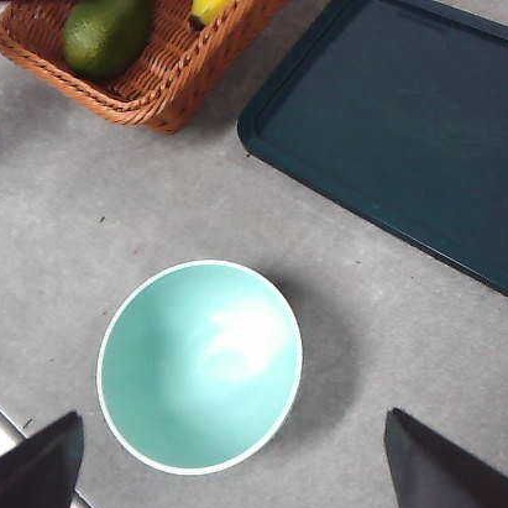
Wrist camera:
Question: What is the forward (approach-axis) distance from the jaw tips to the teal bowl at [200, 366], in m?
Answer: 0.217 metres

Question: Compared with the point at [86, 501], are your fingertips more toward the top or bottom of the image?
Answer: top

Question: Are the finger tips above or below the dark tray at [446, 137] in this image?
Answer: below

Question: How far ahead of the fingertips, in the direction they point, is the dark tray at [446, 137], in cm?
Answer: 27.7 centimetres

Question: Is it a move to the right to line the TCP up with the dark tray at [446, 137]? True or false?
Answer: true

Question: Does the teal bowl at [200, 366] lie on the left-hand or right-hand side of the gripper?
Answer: left

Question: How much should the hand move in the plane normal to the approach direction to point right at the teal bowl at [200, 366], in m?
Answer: left 0.022 metres, down 0.102 metres

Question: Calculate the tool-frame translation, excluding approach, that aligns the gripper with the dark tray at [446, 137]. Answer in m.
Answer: right 0.140 metres, up 0.035 metres

